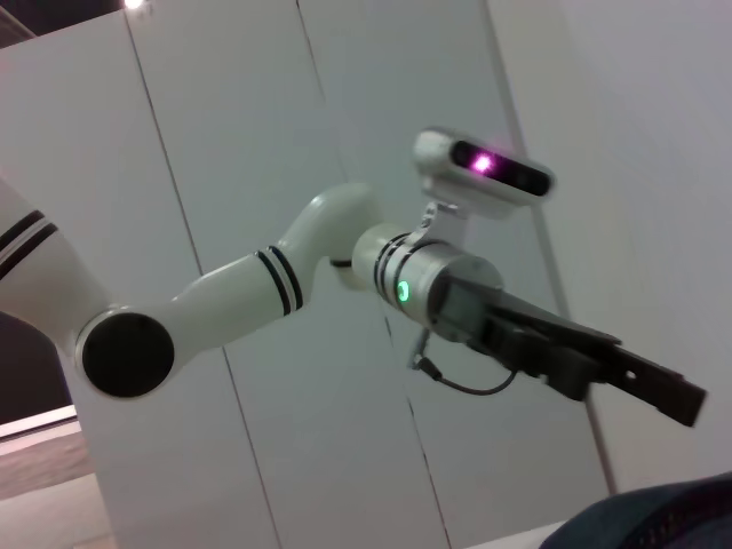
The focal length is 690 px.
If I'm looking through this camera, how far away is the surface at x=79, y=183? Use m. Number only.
1.68

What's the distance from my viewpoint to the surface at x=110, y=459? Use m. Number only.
1.67

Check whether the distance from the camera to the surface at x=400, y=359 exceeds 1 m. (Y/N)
Y

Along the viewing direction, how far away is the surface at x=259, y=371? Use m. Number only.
1.67

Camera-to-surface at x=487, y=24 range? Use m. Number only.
1.63

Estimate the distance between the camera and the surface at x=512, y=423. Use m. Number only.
1.65

